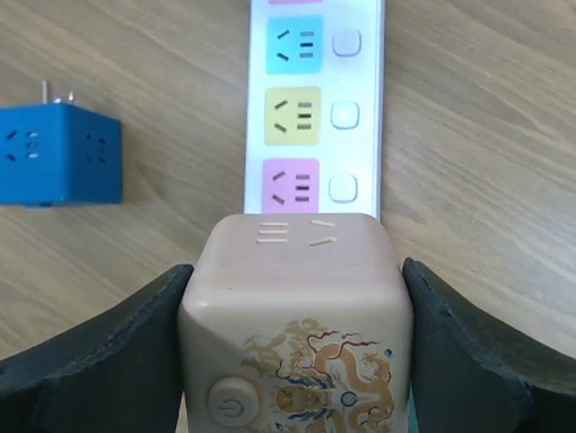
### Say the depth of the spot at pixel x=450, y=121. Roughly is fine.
30 cm

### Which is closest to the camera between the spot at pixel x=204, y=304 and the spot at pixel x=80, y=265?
the spot at pixel x=204, y=304

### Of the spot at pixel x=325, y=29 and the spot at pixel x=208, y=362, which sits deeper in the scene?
the spot at pixel x=325, y=29

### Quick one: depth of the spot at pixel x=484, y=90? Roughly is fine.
30 cm

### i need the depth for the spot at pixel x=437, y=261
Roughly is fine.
31 cm

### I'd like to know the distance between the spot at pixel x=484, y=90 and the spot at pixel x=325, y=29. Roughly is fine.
10 cm

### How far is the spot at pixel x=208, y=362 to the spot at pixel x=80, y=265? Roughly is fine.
28 cm

